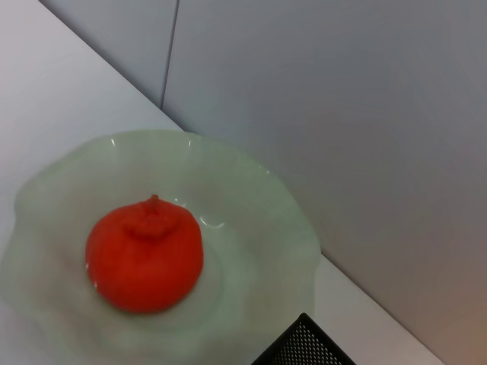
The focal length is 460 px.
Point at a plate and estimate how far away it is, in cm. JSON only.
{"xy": [273, 228], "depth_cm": 38.2}
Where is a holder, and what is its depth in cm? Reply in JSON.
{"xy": [303, 346], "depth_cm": 24.5}
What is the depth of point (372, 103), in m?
0.321
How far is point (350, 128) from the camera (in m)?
0.343
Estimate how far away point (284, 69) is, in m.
0.361
